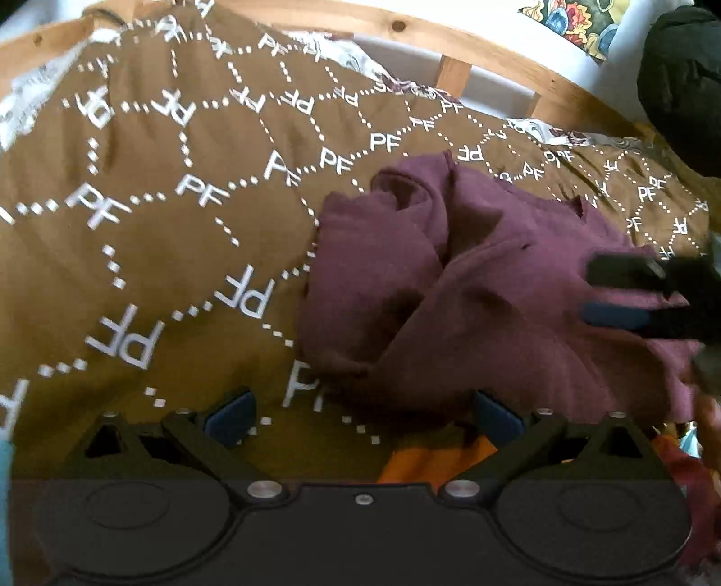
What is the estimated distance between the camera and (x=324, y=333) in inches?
6.54

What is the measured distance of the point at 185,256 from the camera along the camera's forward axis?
0.156 m

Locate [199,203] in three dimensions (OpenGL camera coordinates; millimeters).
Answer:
(-99, 63, -177)

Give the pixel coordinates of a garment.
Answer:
[487,288]

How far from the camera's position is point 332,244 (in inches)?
8.16

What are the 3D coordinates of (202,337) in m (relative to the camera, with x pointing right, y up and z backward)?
(-0.079, -0.014, -0.149)

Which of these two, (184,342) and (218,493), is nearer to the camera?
(218,493)

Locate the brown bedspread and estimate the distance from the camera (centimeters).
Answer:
(180, 225), 16.1 centimeters

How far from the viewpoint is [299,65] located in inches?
10.94

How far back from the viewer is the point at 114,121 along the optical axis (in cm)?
13.7

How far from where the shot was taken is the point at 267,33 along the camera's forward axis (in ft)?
0.830

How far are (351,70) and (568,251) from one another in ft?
1.062

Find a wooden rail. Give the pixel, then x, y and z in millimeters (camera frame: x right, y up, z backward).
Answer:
(455, 32), at (136, 413, -360)

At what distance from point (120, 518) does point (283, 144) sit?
262mm

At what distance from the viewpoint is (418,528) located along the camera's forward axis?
4.8 centimetres

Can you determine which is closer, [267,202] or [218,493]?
[218,493]

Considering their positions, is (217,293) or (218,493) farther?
(217,293)

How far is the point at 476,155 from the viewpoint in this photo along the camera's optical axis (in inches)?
13.23

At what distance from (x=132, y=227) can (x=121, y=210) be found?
0.51 inches

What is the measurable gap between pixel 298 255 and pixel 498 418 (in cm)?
15.2
